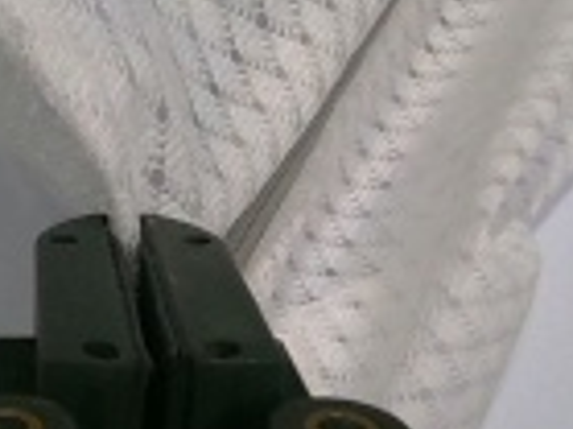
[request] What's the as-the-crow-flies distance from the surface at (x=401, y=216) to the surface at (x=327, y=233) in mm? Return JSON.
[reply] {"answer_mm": 17}
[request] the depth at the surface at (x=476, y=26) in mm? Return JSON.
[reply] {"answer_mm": 208}
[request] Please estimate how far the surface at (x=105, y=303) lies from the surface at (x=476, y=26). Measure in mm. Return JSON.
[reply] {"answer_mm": 140}
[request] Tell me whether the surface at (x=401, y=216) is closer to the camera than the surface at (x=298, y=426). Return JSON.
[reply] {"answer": false}
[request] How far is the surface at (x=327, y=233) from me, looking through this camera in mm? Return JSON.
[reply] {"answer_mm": 170}
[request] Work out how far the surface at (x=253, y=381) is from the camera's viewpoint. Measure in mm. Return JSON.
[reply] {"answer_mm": 81}
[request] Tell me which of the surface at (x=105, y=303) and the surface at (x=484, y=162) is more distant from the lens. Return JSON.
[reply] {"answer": "surface at (x=484, y=162)"}
